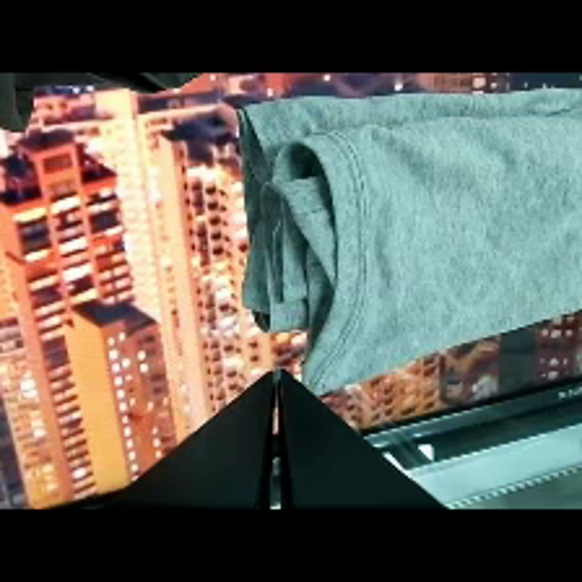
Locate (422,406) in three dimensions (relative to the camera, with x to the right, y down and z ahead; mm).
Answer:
(103, 72, 426)

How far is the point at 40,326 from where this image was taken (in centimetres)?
33.4

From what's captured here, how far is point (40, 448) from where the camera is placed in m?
0.354

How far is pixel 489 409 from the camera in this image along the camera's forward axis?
444mm

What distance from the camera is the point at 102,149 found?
1.028 feet

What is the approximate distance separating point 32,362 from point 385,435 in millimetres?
230

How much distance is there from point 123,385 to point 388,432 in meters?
0.180

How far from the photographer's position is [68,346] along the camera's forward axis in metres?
0.342

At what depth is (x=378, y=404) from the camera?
1.359 feet

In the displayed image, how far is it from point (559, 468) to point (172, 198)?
1.154ft

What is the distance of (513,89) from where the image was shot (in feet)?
1.201

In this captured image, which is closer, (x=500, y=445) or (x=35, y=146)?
(x=35, y=146)

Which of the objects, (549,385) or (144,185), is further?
(549,385)

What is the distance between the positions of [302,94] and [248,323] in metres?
0.132

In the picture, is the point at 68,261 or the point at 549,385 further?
the point at 549,385

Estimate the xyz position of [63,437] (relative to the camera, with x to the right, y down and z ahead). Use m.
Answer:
(-0.118, 0.078, 0.356)

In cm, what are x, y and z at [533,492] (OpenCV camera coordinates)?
(19.7, 14.3, 46.8)

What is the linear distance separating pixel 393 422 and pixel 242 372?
11.6cm

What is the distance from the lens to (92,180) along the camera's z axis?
0.317 m

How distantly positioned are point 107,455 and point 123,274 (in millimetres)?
111

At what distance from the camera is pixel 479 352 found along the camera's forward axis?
0.426m
